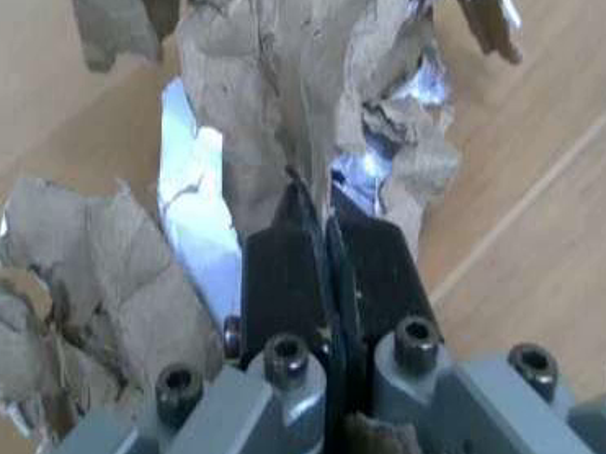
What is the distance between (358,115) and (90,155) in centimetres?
11.6

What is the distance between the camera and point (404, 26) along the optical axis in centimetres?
14.1

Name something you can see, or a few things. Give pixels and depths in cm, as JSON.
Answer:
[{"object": "crumpled brown wrapper", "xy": [278, 41], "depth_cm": 13.6}]

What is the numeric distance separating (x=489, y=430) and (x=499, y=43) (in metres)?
0.123

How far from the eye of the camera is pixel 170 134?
13.7cm

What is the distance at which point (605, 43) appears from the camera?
7.38 inches

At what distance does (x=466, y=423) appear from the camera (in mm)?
82

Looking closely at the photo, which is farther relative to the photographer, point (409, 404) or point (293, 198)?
point (293, 198)

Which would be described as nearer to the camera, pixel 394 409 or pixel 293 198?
pixel 394 409

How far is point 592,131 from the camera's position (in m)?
0.169

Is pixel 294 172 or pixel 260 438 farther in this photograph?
pixel 294 172

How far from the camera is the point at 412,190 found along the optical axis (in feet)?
0.472

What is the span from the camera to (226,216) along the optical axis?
0.131m

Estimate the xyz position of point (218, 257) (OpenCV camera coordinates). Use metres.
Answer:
(-0.021, 0.006, 0.127)

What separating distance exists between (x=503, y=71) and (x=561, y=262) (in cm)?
6.0

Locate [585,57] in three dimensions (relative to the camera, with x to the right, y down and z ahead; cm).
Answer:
(9.5, -4.3, 18.5)

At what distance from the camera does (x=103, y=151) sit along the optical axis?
197 millimetres

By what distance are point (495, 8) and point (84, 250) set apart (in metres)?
0.126
